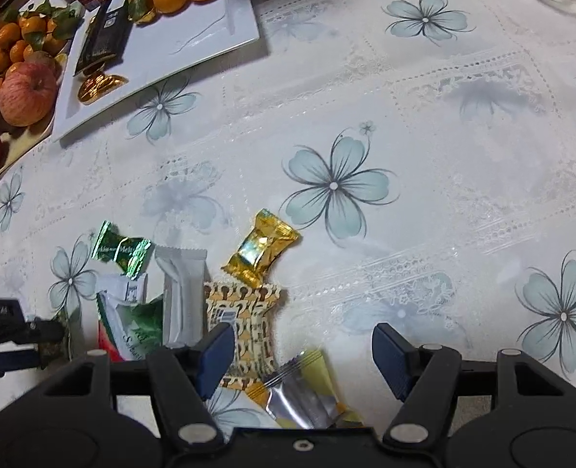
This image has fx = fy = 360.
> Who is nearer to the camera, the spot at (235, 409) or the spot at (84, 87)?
the spot at (235, 409)
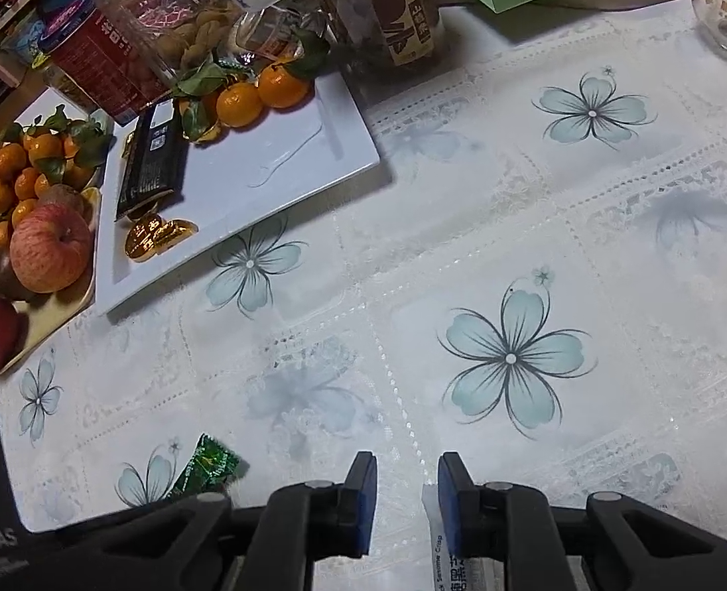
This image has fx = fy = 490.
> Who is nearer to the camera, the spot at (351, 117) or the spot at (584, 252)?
the spot at (584, 252)
